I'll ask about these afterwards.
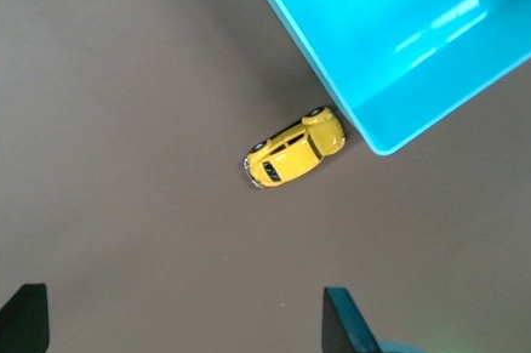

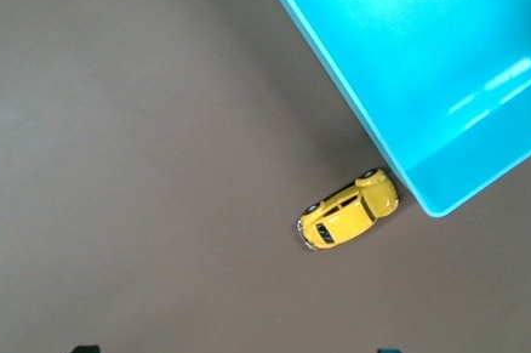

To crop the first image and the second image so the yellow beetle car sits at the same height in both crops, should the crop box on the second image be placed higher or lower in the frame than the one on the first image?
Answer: lower
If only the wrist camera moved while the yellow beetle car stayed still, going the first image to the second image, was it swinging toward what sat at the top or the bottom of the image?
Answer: the top
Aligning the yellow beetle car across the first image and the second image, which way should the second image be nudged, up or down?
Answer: up
